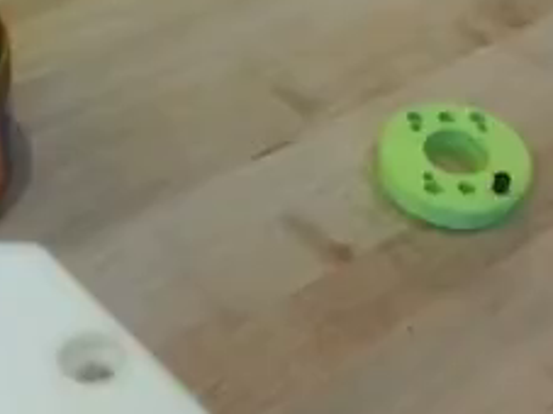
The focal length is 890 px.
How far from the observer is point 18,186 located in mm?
512

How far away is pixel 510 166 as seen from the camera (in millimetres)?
526

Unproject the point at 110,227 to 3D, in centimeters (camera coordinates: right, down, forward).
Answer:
(-9.4, 1.2, 49.8)

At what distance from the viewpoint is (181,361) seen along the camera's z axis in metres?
0.447

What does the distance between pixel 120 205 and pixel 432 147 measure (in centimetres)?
19.0

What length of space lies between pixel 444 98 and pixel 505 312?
6.59 inches

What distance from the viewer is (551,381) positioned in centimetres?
45.8

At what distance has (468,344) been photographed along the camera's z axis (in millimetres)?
468

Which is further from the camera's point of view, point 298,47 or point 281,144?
point 298,47

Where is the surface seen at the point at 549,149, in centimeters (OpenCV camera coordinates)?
(16.9, -3.7, 56.8)

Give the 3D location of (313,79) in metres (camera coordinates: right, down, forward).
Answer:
(0.024, -0.086, 0.595)

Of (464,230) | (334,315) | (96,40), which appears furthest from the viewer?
(96,40)

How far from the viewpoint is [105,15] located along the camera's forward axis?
624 mm

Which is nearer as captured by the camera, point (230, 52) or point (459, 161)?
point (459, 161)

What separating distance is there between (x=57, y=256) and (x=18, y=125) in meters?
0.110

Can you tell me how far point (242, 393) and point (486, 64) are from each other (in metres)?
0.308

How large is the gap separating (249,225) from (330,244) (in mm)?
46

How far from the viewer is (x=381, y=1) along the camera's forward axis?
658 millimetres

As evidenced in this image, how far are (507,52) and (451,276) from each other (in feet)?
0.686

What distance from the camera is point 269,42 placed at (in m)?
0.616

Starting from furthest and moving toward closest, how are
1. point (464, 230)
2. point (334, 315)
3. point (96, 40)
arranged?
point (96, 40) → point (464, 230) → point (334, 315)

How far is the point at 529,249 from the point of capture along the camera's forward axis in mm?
514

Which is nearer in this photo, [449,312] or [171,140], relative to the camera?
[449,312]
